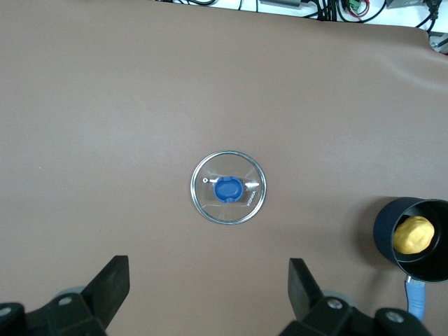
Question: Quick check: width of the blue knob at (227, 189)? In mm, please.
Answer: 59mm.

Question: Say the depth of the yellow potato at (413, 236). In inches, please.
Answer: 21.7in.

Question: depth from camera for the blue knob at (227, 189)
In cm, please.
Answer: 57.3cm.

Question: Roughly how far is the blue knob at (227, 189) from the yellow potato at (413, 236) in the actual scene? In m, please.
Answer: 0.393m.

